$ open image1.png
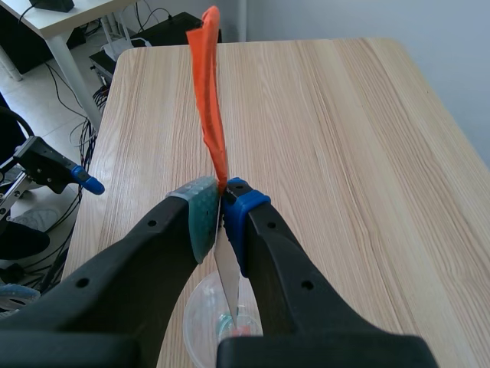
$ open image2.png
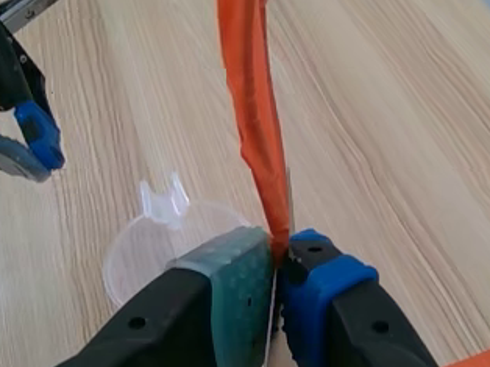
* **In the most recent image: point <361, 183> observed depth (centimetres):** 51.9
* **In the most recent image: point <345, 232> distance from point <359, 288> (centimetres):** 39.4
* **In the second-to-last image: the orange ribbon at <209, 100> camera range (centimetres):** 10.5
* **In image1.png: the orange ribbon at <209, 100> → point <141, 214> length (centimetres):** 33.6
